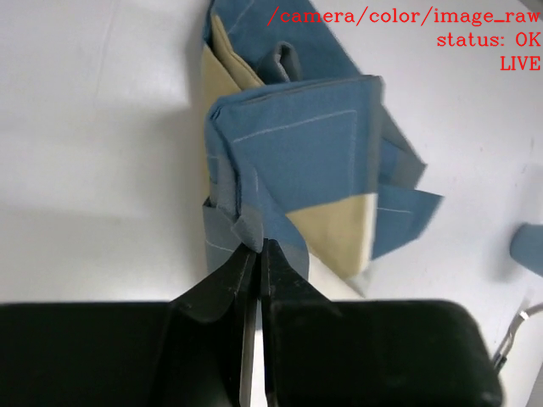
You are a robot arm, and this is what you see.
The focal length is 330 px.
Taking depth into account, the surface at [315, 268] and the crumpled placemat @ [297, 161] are 118 mm apart.
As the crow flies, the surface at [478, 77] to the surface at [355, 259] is 228 mm.
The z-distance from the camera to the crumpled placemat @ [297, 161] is 200 mm.
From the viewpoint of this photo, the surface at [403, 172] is 292 mm away.
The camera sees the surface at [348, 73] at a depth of 232 mm.
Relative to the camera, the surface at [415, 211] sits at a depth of 269 mm.
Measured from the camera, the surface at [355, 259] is 257 mm away.
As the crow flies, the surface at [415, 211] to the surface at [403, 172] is 41 mm.
